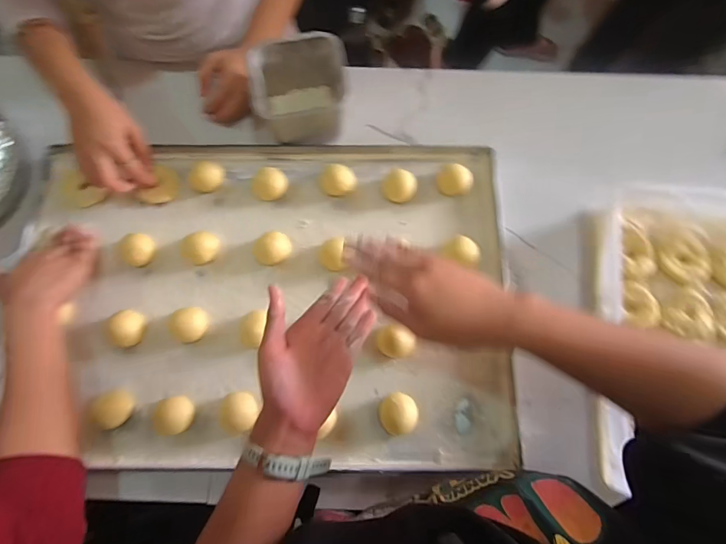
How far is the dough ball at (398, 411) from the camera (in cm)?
46.6
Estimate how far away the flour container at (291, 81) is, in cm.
55.6
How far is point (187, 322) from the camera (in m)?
0.48
